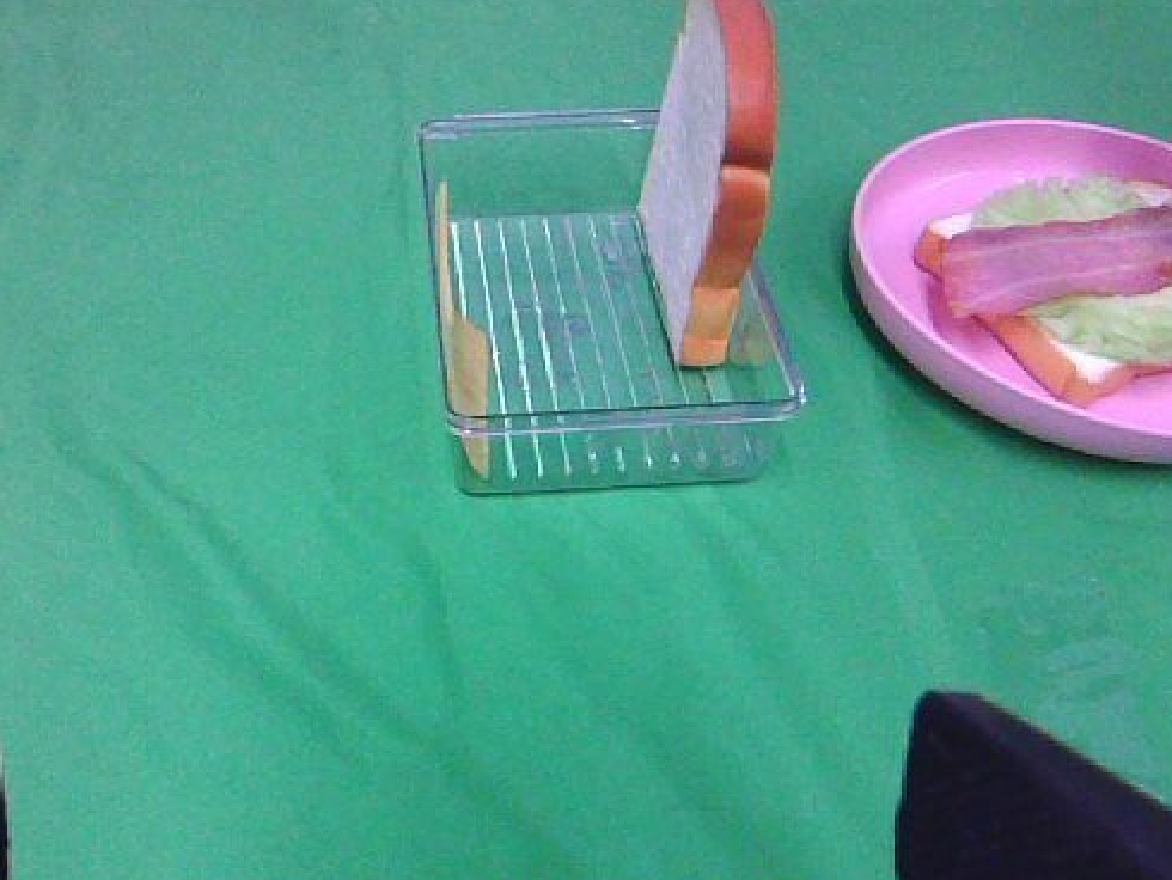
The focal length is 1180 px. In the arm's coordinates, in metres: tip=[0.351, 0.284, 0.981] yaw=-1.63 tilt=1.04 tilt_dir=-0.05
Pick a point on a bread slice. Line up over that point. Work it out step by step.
Bread slice: at (718, 127)
Where the gripper would land: below the image
Error right in the image ≈ 0.100 m
Error up in the image ≈ 0.318 m
Image right, in the arm's axes = (cos(yaw), sin(yaw)) = (cos(-1.63), sin(-1.63)) = (-0.059, -0.998)
Image up, in the arm's axes = (-sin(yaw), cos(yaw)) = (0.998, -0.059)
Move = error right · image right + error up · image up = 0.100 · (-0.059, -0.998) + 0.318 · (0.998, -0.059) = (0.311, -0.119) m
Target = tip + move = (0.351, 0.284) + (0.311, -0.119) = (0.662, 0.165) m
Length of the move = √(0.311² + (-0.119)²) = 0.333 m
Lined up before moving (within 0.02 m)? 0.333 ≥ 0.02, so no
